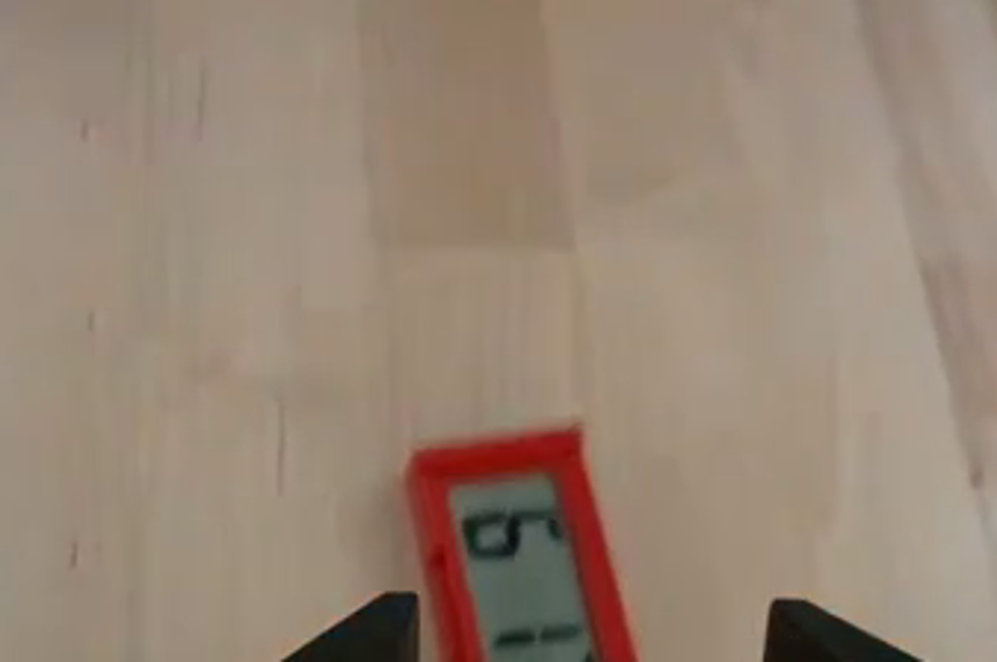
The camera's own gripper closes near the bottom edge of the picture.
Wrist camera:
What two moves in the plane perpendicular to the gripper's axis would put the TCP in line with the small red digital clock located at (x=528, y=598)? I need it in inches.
0.2 inches left, then 1.1 inches down

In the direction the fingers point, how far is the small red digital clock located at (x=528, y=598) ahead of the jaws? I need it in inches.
about 2.6 inches

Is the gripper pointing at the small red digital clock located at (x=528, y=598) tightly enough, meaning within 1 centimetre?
no

